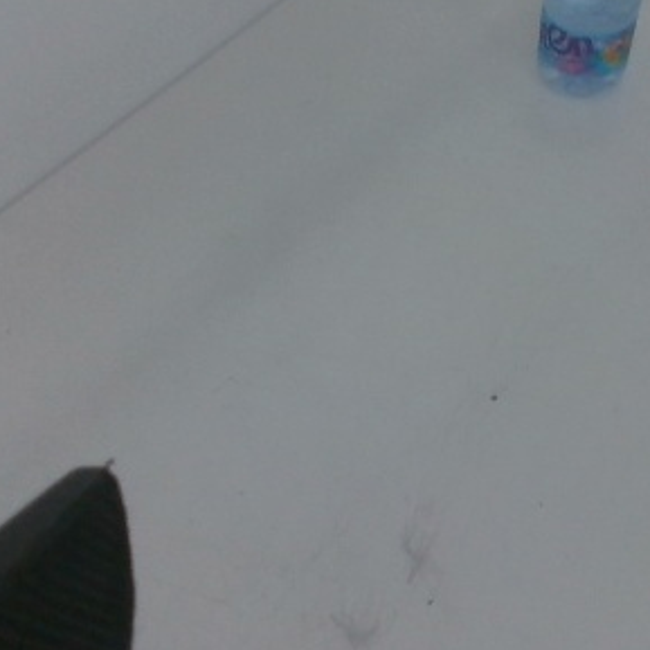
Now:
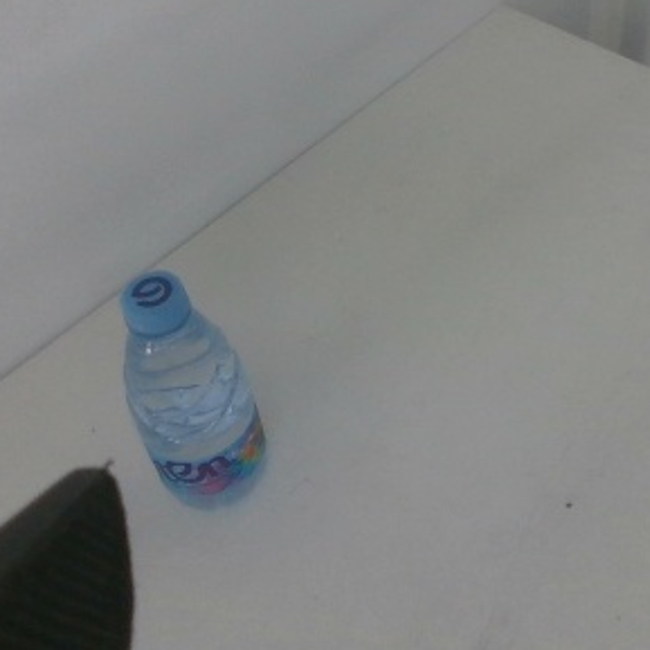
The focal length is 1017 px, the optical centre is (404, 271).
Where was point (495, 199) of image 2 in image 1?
[424, 92]
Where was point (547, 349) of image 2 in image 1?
[475, 244]
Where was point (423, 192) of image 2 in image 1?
[350, 85]
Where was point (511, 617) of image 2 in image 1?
[438, 507]
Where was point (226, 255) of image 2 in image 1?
[144, 150]
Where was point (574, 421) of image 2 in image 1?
[502, 316]
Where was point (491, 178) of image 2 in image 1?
[420, 71]
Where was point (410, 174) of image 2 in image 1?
[336, 66]
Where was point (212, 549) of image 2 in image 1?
[136, 449]
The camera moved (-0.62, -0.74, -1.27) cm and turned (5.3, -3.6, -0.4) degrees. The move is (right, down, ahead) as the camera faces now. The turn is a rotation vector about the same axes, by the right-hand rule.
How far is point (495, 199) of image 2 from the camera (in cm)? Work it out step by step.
In image 1: (424, 92)
Lens distortion: small
Corrected for the turn = (424, 92) rotated by (-5.3, 3.6, 0.4) degrees = (488, 188)
Disparity in y = 188 − 199 = -11 px
Pixels from centre = 188 − 271 = -83 px
Depth = (focal length × move down − pixels from centre × move ahead) / disparity = (1017 × (-0.74) − (-83) × (-1.27)) / (-11) = (-752.58 − 105.41) / (-11) = -857.99 / (-11) = 78.0 cm
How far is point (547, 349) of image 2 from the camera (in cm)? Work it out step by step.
In image 1: (475, 244)
Lens distortion: small
Corrected for the turn = (475, 244) rotated by (-5.3, 3.6, 0.4) degrees = (540, 339)
Disparity in y = 339 − 349 = -10 px
Pixels from centre = 339 − 271 = 68 px
Depth = (focal length × move down − pixels from centre × move ahead) / disparity = (1017 × (-0.74) − 68 × (-1.27)) / (-10) = (-752.58 − (-86.36)) / (-10) = -666.22 / (-10) = 66.6 cm
